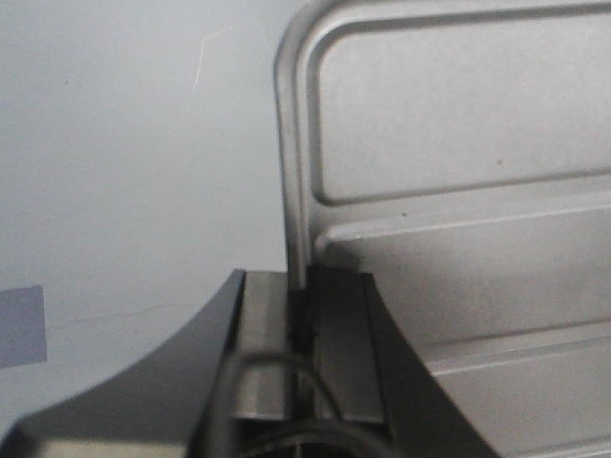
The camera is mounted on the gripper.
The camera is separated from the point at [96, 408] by 66 mm.
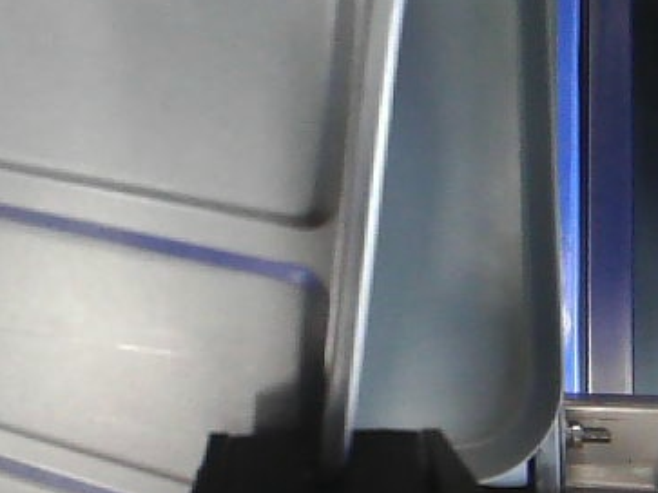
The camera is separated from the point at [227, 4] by 140 mm.
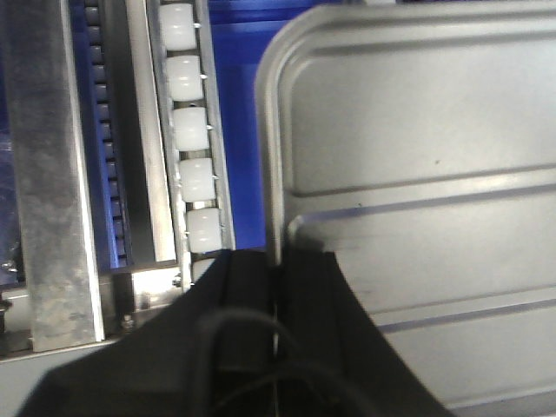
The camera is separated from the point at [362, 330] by 80 mm.
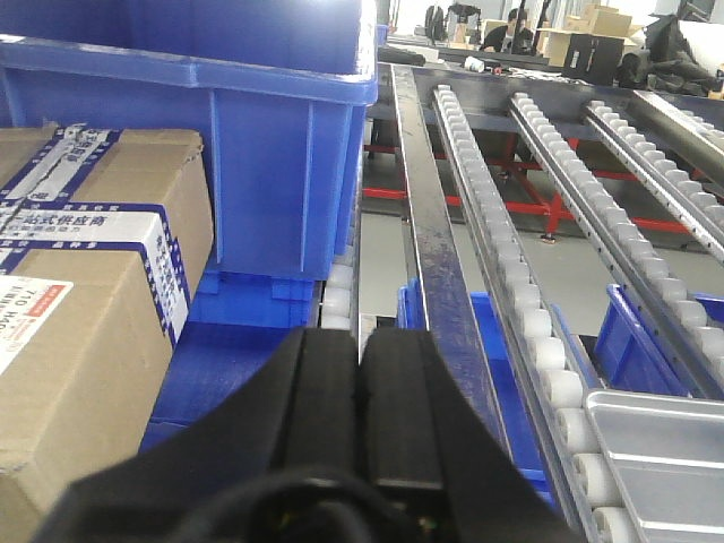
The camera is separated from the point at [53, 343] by 226 mm.
